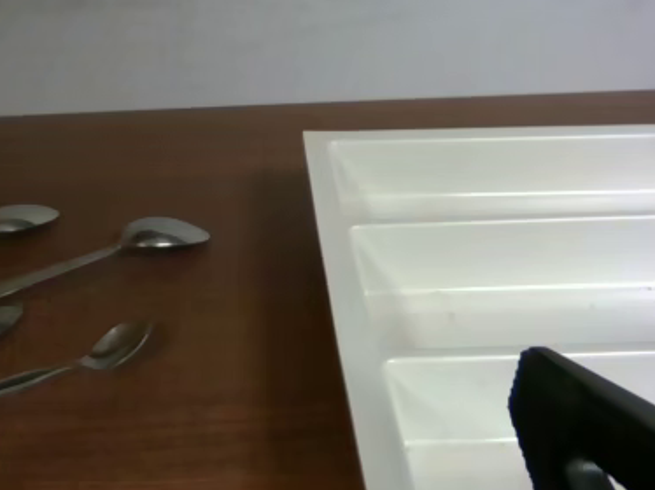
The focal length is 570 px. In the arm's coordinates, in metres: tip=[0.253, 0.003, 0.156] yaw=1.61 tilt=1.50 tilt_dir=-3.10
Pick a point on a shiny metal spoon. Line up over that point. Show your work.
Shiny metal spoon: at (119, 343)
Spot straight below the gripper: below the picture
Offset right in the picture ≈ -0.078 m
Offset up in the picture ≈ 0.168 m
Picture right, in the arm's axes = (cos(yaw), sin(yaw)) = (cos(1.61), sin(1.61)) = (-0.039, 0.999)
Picture up, in the arm's axes = (-sin(yaw), cos(yaw)) = (-0.999, -0.039)
Move = offset right × picture right + offset up × picture up = -0.078 × (-0.039, 0.999) + 0.168 × (-0.999, -0.039) = (-0.165, -0.084) m
Target = tip + move = (0.253, 0.003) + (-0.165, -0.084) = (0.088, -0.081) m
Distance to move = √((-0.165)² + (-0.084)²) = 0.185 m
Lined up before moving (within 0.02 m)? 0.185 ≥ 0.02, so no
